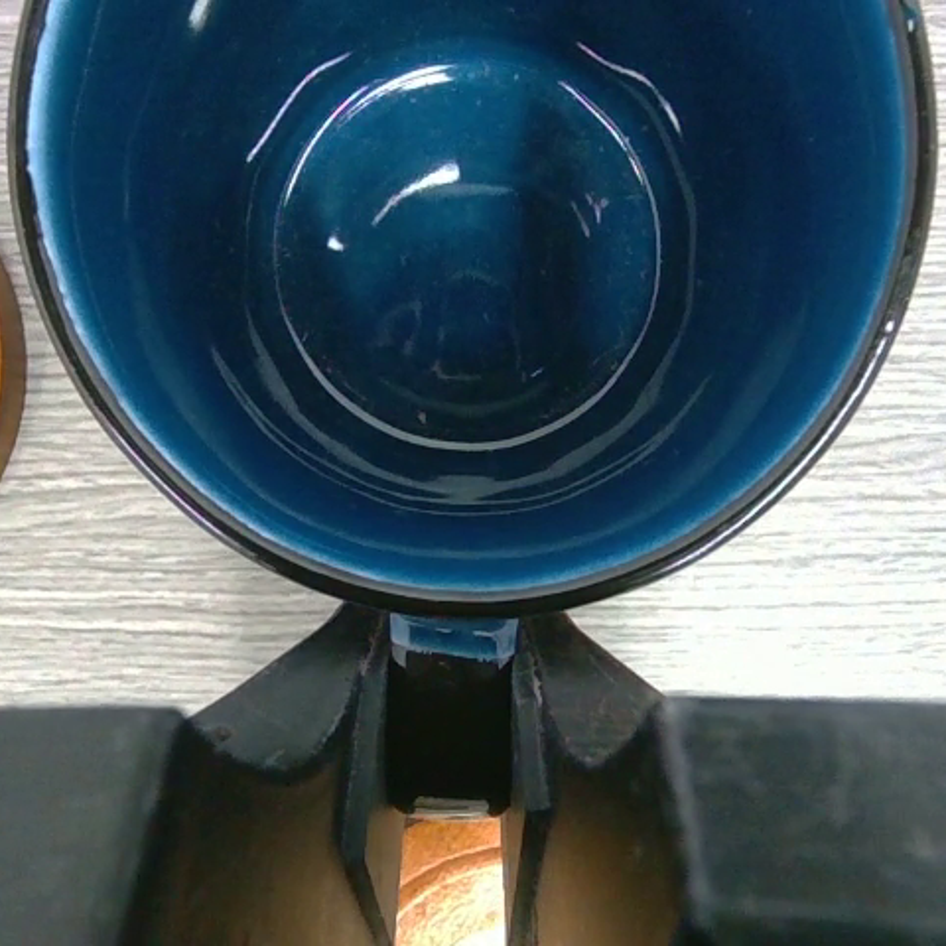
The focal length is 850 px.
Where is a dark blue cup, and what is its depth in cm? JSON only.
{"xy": [477, 251], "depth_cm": 14.6}
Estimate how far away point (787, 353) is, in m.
0.10
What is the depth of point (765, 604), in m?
0.19
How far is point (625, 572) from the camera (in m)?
0.09
